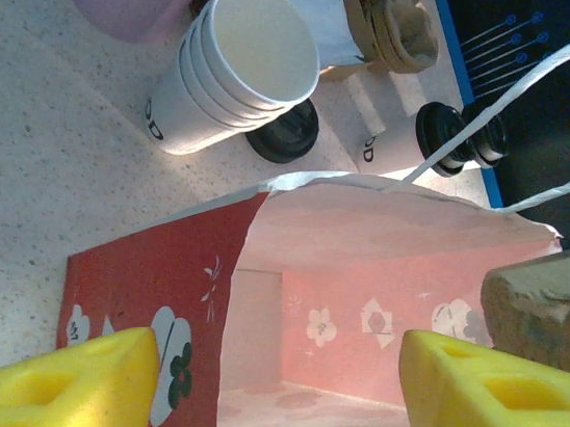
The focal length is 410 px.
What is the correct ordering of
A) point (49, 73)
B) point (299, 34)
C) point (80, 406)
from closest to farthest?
point (80, 406) → point (299, 34) → point (49, 73)

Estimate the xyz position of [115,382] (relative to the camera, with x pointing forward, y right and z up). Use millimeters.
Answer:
(73, -31, -31)

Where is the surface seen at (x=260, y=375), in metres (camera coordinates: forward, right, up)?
(0.394, -0.024, -0.157)

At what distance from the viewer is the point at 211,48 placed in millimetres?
239

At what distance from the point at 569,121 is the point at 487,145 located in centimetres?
30.0

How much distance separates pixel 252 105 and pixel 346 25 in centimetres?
32.9

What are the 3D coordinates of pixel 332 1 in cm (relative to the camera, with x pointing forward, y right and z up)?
(51.2, 6.1, 27.3)

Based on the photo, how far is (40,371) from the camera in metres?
0.070

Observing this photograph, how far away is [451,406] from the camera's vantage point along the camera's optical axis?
7.1cm

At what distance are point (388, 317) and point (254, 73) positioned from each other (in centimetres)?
21.8

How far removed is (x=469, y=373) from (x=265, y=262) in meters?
0.310

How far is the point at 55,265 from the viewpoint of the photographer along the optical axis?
0.305 m

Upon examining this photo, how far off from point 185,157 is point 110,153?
0.230 ft

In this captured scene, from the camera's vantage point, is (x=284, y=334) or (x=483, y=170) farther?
(x=483, y=170)

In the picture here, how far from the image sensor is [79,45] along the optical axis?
343 mm

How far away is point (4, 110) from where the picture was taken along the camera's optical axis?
0.300 meters

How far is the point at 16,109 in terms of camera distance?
1.001 feet

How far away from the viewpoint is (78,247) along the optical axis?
317mm

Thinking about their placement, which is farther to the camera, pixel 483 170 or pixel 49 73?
pixel 483 170

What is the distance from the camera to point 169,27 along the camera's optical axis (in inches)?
14.93

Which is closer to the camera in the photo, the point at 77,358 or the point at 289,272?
the point at 77,358

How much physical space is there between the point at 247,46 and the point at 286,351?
28.8 cm

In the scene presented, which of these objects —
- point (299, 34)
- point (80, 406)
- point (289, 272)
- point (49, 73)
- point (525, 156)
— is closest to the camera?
point (80, 406)
